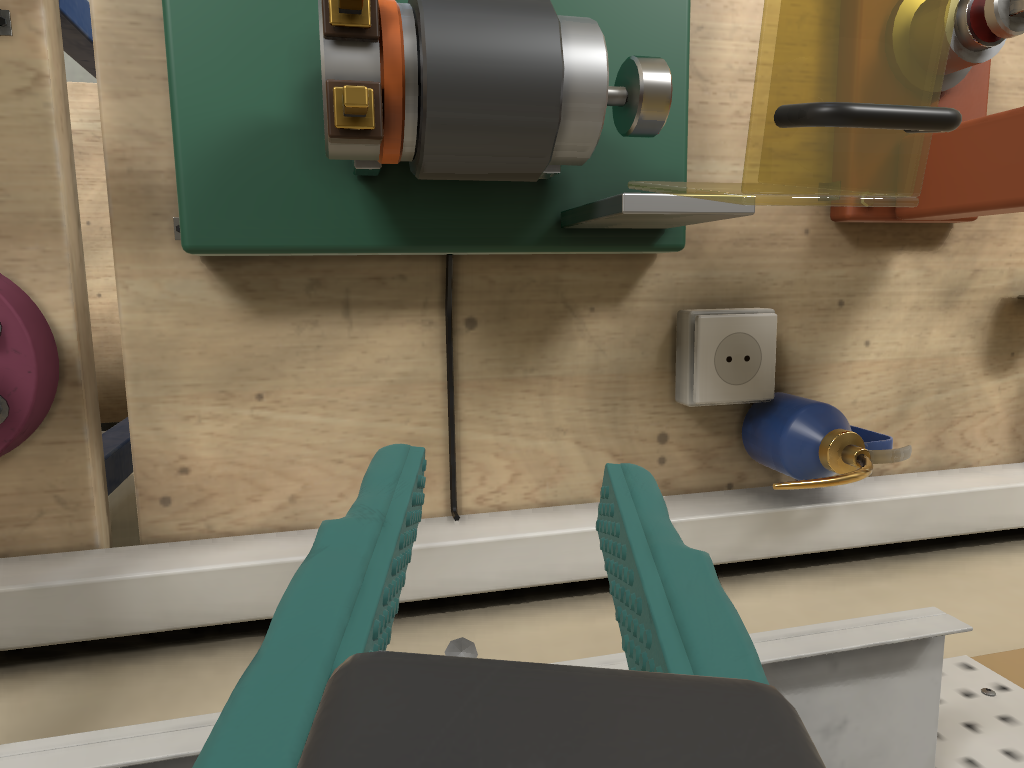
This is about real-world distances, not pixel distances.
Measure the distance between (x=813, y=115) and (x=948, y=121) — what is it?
0.062 metres

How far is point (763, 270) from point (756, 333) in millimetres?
77

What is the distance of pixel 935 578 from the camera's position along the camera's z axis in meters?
0.681

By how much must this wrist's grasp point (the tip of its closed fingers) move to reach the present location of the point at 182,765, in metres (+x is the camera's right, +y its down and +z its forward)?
(-0.117, 0.111, 0.087)

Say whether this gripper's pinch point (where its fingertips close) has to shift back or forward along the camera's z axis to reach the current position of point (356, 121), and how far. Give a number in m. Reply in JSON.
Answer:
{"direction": "forward", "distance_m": 0.263}

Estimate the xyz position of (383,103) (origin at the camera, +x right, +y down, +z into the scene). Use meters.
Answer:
(-0.080, -0.175, 0.445)

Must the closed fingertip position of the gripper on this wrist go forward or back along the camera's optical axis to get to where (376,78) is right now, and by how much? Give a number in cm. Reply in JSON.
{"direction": "forward", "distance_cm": 27.2}

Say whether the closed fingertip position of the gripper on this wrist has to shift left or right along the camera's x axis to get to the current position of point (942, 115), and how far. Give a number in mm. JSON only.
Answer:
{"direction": "right", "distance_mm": 186}

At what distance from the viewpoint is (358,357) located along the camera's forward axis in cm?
63.0

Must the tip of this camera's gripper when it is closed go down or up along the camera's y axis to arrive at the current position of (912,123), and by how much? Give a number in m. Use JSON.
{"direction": "up", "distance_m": 0.136}

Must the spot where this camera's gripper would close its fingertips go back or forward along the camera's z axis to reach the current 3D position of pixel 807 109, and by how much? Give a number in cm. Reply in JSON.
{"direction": "forward", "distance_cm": 13.9}

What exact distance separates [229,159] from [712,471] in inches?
20.82

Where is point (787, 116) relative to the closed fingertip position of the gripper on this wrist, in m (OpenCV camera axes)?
(0.122, -0.143, 0.151)

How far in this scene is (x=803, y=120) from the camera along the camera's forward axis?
0.309 m

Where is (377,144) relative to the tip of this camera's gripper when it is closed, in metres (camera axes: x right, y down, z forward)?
(-0.086, -0.177, 0.288)

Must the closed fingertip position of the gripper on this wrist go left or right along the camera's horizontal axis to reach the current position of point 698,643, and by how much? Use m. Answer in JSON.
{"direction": "right", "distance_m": 0.027}

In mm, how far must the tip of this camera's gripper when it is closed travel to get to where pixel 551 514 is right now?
511

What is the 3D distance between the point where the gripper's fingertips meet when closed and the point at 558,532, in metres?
0.471

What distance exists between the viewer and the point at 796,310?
73.0 centimetres

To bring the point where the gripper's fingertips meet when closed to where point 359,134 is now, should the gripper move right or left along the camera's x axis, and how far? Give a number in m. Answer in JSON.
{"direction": "left", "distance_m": 0.093}
